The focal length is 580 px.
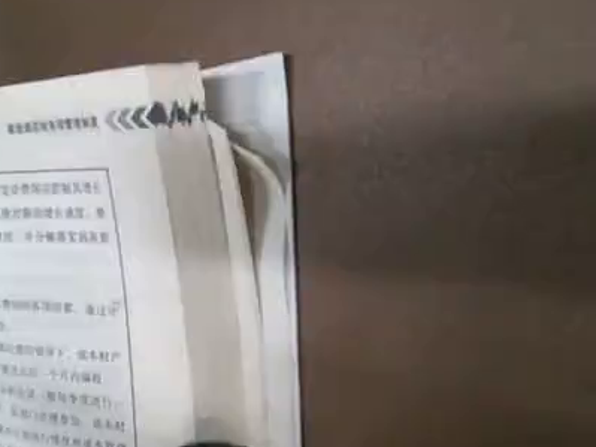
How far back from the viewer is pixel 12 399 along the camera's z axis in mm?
156

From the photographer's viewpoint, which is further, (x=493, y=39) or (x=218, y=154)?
(x=218, y=154)

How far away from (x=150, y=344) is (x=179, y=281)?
18 mm

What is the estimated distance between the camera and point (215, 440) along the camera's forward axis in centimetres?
13.5

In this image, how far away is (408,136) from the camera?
0.366 feet

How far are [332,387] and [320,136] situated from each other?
55 mm

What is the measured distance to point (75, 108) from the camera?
0.440ft

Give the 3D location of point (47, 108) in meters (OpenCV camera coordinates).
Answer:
(-0.061, -0.028, 0.137)

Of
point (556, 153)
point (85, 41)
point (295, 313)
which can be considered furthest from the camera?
point (85, 41)

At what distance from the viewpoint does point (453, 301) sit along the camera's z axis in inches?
4.28

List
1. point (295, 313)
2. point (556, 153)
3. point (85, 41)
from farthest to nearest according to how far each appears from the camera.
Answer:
point (85, 41) > point (295, 313) > point (556, 153)

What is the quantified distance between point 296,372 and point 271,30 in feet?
0.249

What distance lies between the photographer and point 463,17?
103 mm

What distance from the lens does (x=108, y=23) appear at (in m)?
0.169

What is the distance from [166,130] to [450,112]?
0.060 meters

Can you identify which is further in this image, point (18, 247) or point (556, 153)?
point (18, 247)

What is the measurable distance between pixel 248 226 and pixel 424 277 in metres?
0.041

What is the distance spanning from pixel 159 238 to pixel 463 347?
0.227 ft

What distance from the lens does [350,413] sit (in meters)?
0.126

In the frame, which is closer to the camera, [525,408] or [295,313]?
[525,408]

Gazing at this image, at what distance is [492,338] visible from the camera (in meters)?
0.105

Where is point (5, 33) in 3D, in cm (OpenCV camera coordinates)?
(-10.9, -7.1, 21.1)

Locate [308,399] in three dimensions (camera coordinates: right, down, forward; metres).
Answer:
(0.002, 0.041, 0.132)
